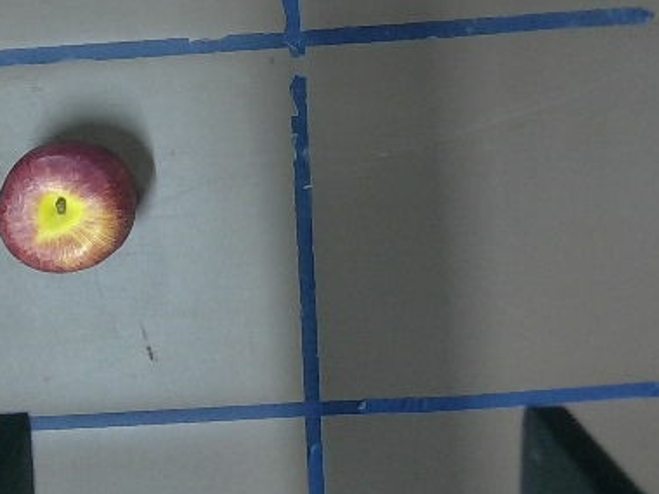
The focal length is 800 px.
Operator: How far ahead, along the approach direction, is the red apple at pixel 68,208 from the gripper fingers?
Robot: About 28.0cm
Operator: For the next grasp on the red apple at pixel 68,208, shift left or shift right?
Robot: Left
